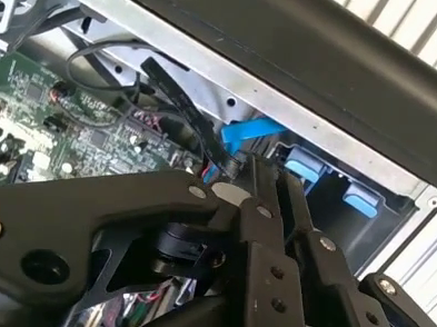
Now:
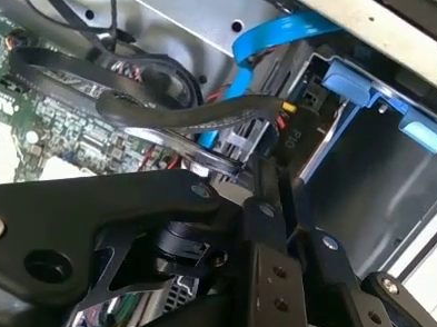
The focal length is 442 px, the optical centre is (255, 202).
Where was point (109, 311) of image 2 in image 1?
[124, 315]
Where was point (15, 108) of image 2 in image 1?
[54, 143]
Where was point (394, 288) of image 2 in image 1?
on the gripper
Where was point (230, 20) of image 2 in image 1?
[226, 97]
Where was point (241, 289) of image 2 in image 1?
on the gripper
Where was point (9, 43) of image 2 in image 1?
[52, 94]
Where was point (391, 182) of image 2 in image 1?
[352, 230]
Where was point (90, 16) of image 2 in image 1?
[119, 70]
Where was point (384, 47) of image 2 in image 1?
[324, 146]
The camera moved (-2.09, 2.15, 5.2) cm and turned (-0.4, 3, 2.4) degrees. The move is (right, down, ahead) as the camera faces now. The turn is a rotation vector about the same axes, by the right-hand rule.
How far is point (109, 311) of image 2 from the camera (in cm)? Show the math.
Match in image 1: (124, 315)
Lens distortion: small
With the camera's turn undone = (124, 315) rotated by (0.4, -3, -2.4) degrees = (104, 320)
Disparity in y = 320 - 311 = 9 px, too small to triangulate
Depth ~ 31.5 cm
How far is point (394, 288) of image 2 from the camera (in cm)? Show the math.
Match in image 1: it moves with the camera, so can't triangulate
Depth ~ 11.8 cm
